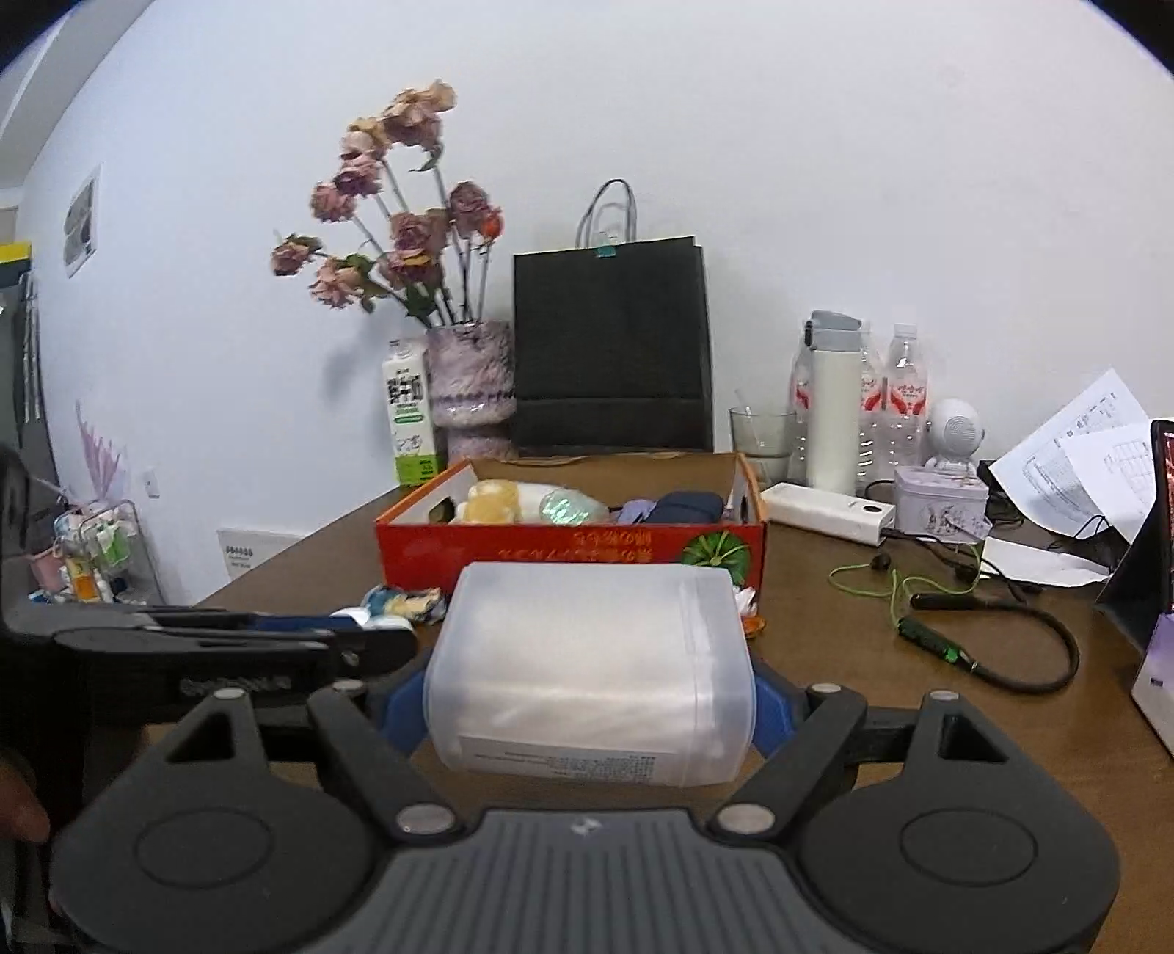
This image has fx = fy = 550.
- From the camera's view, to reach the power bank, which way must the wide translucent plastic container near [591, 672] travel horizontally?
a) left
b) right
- b
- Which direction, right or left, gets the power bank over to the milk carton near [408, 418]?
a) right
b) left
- b
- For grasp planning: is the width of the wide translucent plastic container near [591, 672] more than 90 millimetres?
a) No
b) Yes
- a
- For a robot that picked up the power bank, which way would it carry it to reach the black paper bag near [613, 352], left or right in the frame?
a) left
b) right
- a
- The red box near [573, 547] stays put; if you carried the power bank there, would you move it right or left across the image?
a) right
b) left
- b
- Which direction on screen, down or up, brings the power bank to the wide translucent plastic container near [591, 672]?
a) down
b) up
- a
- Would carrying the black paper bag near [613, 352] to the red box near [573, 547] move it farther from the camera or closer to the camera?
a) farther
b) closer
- b
